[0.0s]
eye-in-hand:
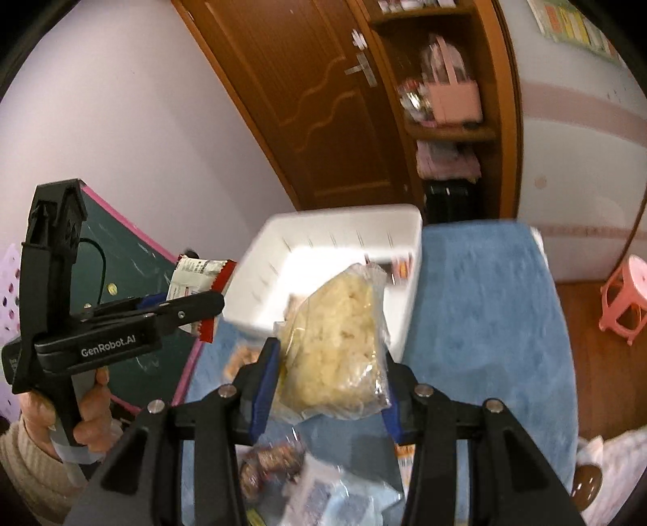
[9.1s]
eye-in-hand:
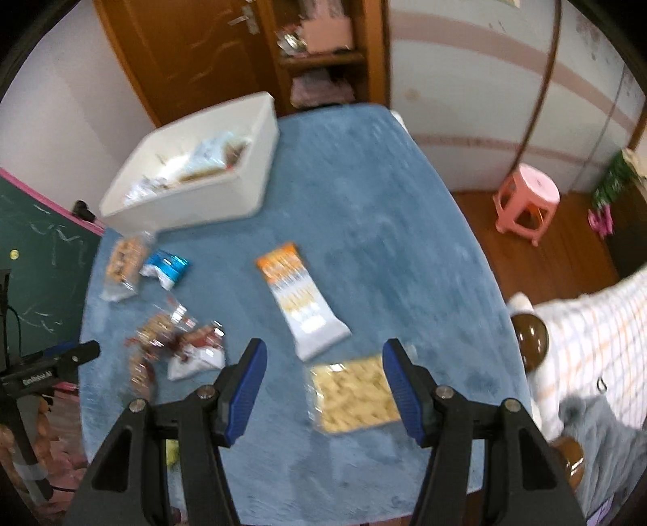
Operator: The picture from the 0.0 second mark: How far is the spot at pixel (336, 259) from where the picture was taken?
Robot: 0.489 m.
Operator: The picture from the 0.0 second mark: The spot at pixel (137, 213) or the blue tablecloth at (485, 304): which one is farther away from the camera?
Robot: The spot at pixel (137, 213).
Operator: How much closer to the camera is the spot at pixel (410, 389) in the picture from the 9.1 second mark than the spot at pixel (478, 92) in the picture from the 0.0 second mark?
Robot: 0.422 m.
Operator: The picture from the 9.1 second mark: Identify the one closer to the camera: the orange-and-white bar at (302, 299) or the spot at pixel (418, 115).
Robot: The orange-and-white bar at (302, 299).
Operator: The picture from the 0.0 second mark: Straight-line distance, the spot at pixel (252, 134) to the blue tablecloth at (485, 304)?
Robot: 1.560 m.
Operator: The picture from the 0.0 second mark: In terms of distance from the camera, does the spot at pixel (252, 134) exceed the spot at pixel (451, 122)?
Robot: Yes.
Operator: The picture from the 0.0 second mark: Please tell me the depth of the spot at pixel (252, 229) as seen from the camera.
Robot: 1.387 m.
